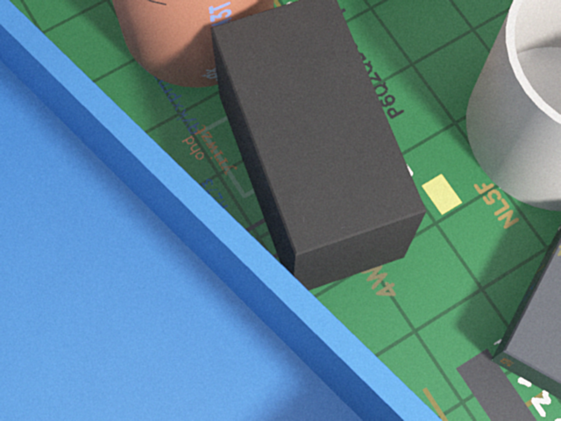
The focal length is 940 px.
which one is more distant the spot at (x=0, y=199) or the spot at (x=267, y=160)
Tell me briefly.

The spot at (x=0, y=199) lies farther out.

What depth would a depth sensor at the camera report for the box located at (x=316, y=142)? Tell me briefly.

About 352 mm.

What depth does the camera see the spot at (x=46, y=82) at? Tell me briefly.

Maybe 373 mm.

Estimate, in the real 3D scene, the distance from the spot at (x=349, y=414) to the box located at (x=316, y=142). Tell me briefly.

Just about 113 mm.

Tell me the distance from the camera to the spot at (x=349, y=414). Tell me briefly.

Somewhere near 381 mm.

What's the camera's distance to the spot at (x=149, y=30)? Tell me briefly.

Its depth is about 381 mm.

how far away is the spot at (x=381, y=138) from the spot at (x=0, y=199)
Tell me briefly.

~172 mm

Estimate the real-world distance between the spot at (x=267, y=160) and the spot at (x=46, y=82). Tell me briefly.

Straight line: 98 mm.

